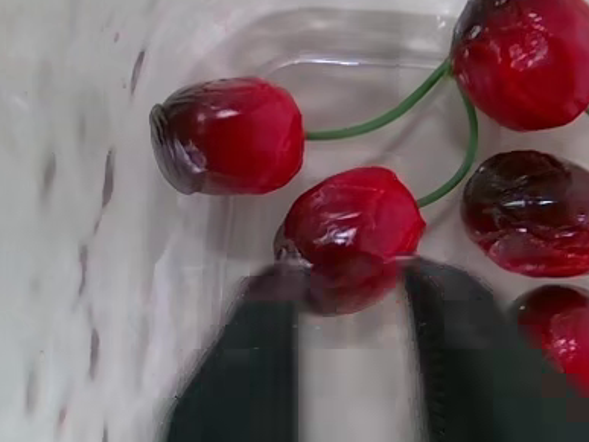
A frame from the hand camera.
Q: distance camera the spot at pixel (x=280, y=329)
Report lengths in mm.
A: 78 mm
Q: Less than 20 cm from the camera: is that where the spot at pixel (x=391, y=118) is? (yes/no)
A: yes
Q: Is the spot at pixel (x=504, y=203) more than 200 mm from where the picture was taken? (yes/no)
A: no
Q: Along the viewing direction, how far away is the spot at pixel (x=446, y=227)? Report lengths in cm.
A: 13.4 cm
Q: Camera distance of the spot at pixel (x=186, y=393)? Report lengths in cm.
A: 7.2 cm
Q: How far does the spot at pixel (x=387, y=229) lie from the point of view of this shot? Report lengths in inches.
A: 4.3 in
